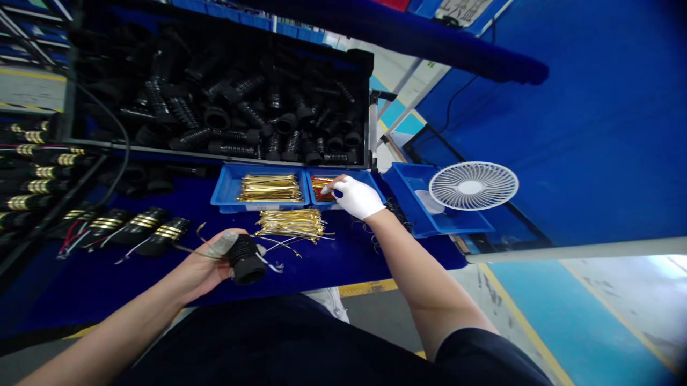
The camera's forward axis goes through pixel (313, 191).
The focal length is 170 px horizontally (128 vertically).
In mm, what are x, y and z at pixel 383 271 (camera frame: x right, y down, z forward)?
(158, 238, 376)

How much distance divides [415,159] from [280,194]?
0.60 m

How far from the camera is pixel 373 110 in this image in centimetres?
66.4

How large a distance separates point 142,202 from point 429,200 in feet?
2.41

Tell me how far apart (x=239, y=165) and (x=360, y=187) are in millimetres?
308

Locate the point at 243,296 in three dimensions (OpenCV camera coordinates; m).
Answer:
(-0.125, 0.247, 0.298)

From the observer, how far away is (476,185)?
14.61 inches

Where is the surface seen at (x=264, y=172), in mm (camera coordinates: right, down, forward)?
(-132, -70, 446)

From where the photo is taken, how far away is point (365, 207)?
1.039 ft

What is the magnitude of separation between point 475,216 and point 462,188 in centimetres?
19.1

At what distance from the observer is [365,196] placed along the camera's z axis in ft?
1.06

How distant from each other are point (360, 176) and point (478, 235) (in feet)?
1.39

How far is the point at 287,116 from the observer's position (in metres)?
0.36

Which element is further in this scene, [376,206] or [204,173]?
[204,173]

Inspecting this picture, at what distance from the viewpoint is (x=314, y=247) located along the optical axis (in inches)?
14.76

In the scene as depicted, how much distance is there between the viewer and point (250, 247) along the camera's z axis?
250 mm

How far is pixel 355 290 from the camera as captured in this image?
116.0 centimetres

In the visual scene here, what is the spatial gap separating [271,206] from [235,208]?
0.08m

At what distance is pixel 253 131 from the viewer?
0.35m
